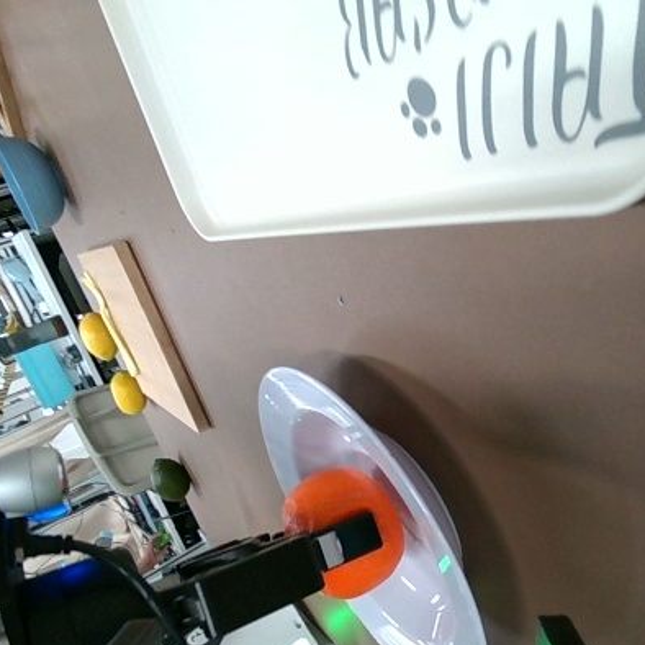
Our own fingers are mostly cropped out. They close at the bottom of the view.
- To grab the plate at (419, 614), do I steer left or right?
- Going by the photo, right.
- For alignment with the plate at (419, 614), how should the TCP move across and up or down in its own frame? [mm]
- Move 29 mm right and 102 mm down.
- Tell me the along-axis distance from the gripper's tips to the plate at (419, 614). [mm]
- Estimated 218 mm.
